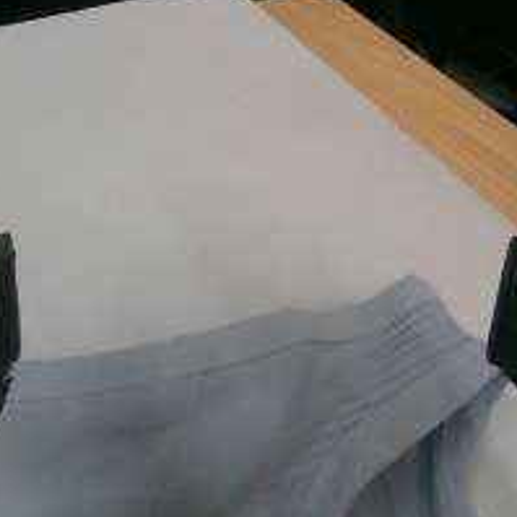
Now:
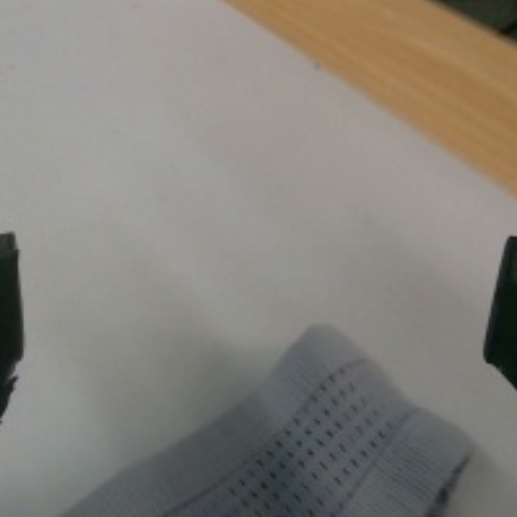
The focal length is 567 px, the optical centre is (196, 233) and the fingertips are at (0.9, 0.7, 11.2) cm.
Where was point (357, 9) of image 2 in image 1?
[429, 99]
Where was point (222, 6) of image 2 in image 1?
[330, 73]
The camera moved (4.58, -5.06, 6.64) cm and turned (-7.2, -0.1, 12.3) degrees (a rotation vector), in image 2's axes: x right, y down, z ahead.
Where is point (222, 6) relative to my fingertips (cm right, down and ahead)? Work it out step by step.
Match in image 1: (330, 73)
Lens distortion: small
Corrected for the turn = (330, 73) rotated by (7.2, 0.1, -12.3) degrees = (291, -34)
Disparity in x = 291 - 222 = 69 px
Pixels from centre = 291 - 196 = 95 px
Depth = (focal length × move right - pixels from centre × move ahead) / disparity = (567 × 4.58 - 95 × 6.64) / 69 = (2596.86 - 630.8) / 69 = 1966.06 / 69 = 28.5 cm
Right of the camera = (x - centre x) × depth / focal length = (222 - 196) × 28.5 / 567 = 1.3 cm
Down from the camera = (y - centre y) × depth / focal length = (6 - 233) × 28.5 / 567 = -11.4 cm
From the fingertips = (right, down, depth) - fingertips = (1.3, -11.4, 28.5) - (0.9, 0.7, 11.2) = (0.4, -12.1, 17.3) cm
Would closing now pinch that exact spot? no
